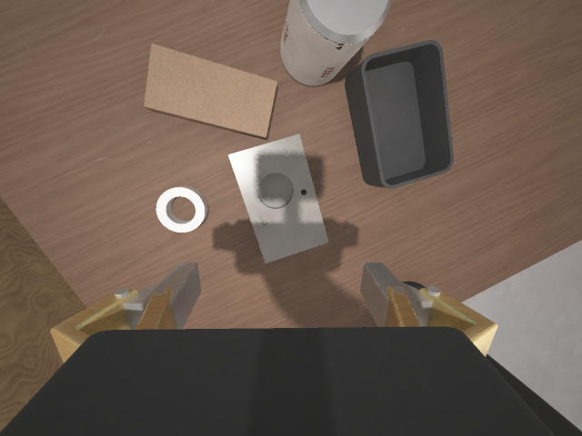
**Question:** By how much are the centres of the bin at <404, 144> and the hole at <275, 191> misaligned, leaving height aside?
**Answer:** Roughly 0.168 meters

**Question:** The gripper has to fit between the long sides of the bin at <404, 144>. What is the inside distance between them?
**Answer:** Roughly 0.085 meters

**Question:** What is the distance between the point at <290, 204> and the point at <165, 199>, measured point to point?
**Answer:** Roughly 0.139 meters

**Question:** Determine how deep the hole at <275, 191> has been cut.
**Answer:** Roughly 0.010 meters

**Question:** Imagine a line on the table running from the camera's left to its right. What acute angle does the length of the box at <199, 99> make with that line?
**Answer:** Roughly 13 degrees

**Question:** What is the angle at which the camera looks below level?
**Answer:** Roughly 75 degrees

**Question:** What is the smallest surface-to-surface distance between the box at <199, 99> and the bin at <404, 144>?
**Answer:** Roughly 0.083 meters

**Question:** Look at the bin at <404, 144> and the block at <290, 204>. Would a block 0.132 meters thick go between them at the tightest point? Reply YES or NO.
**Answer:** NO

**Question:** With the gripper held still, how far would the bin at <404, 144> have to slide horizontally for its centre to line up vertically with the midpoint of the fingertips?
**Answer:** Roughly 0.194 meters

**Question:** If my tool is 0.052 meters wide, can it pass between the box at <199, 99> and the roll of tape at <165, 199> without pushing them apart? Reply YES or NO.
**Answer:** YES

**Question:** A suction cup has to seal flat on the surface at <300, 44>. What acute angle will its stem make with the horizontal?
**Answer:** Roughly 0 degrees

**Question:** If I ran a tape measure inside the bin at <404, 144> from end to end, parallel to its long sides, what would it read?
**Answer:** Roughly 0.134 meters

